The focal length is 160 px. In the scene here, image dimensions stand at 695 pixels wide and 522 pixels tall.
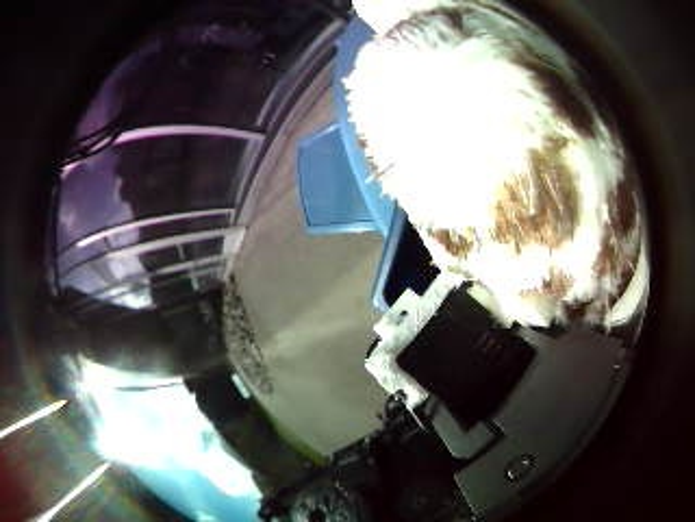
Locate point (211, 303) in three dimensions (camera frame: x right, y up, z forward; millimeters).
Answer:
(-4263, -1447, 4225)

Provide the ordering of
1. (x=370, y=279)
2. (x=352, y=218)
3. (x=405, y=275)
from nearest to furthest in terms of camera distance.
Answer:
1. (x=405, y=275)
2. (x=352, y=218)
3. (x=370, y=279)

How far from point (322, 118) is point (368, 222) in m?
1.126

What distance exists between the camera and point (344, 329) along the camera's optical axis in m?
1.512

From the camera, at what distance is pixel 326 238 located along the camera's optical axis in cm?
136.5

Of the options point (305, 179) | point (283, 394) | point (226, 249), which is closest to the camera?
point (305, 179)

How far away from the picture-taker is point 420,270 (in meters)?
0.186

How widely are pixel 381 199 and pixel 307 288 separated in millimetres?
1597

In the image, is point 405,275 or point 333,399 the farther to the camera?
point 333,399

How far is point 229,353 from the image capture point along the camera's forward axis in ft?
15.894

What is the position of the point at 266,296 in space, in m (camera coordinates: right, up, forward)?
(-1.291, -0.631, 2.478)

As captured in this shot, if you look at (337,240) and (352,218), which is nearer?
(352,218)

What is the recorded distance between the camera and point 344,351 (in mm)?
1600

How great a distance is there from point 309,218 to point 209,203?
1817 mm

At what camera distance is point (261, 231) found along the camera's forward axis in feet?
6.792

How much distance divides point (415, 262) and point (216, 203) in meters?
2.389

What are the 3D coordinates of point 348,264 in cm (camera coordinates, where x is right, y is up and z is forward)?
(2.1, -5.0, 129.6)

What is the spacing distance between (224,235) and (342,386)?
280.7 cm

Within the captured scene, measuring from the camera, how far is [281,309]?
7.364 feet

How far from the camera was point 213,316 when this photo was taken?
14.282 feet

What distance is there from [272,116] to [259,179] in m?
0.727

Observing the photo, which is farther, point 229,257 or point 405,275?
point 229,257

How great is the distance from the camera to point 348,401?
1843 millimetres
